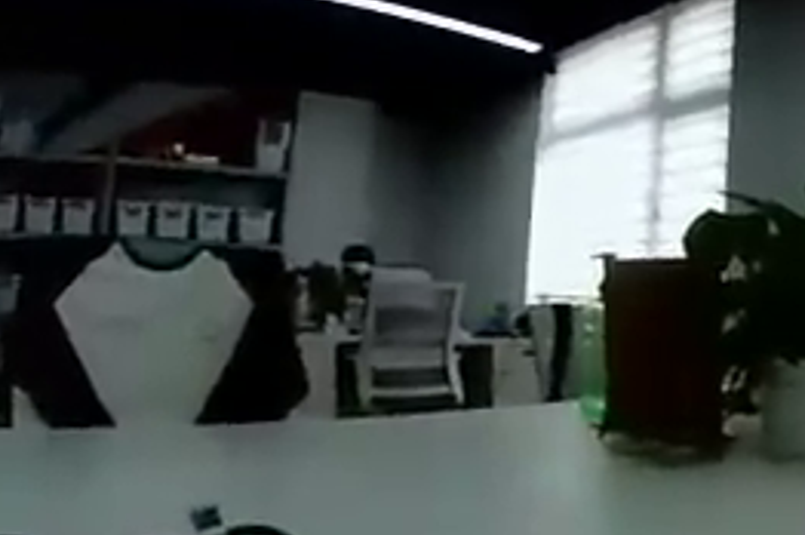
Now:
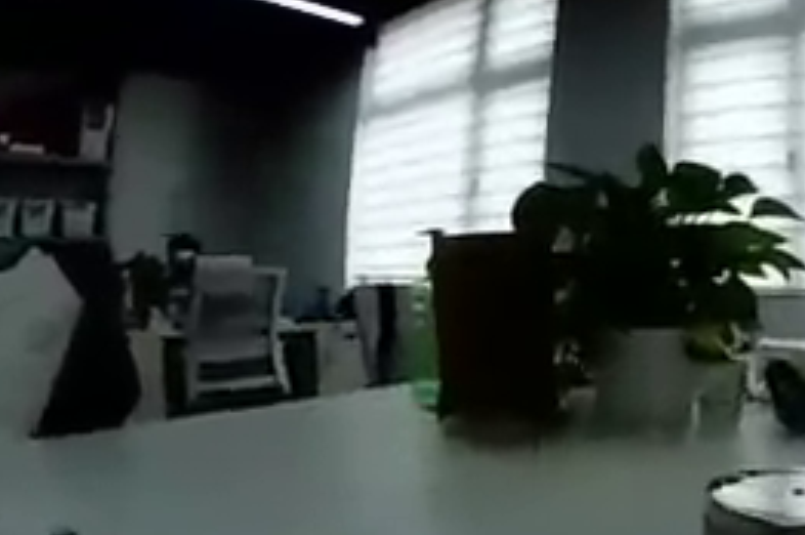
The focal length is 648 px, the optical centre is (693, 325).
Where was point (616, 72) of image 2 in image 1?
[794, 101]
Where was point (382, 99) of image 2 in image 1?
[562, 125]
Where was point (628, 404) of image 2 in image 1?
[792, 433]
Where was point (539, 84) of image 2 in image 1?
[718, 112]
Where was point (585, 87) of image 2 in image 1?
[764, 116]
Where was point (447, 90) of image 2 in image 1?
[627, 117]
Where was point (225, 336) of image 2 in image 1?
[401, 345]
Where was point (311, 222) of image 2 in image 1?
[492, 241]
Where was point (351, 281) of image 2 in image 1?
[531, 299]
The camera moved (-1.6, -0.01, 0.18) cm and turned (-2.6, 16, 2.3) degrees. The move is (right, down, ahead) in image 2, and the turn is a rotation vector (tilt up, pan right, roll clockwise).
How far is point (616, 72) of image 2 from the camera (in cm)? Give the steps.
In image 1: (794, 101)
Lens distortion: too large to triangulate
Depth by eye ≈ 279.1 cm
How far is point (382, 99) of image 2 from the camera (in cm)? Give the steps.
In image 1: (562, 125)
Lens distortion: too large to triangulate
Depth by eye ≈ 363.9 cm
